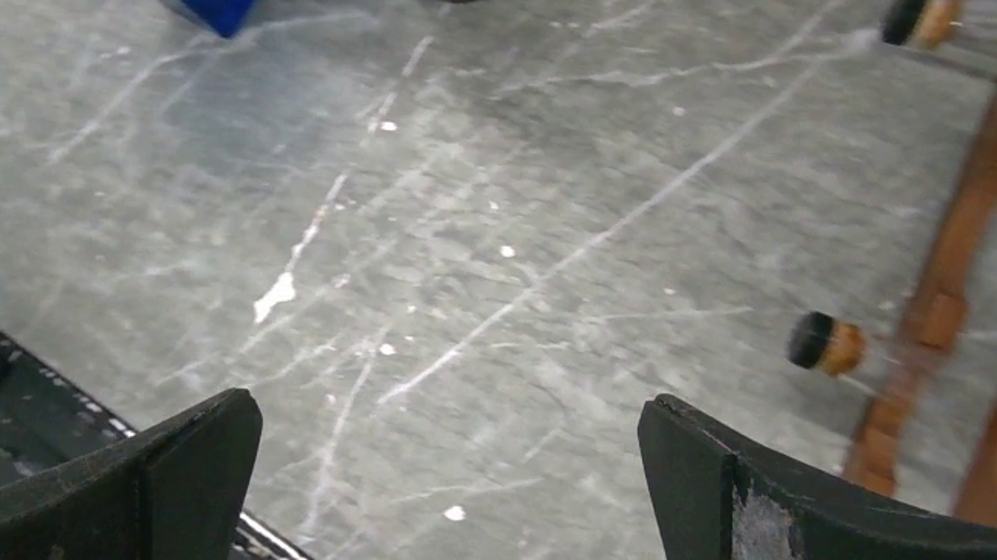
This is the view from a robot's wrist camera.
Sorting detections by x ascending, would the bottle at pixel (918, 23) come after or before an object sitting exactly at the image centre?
after
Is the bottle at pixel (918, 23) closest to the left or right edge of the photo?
right
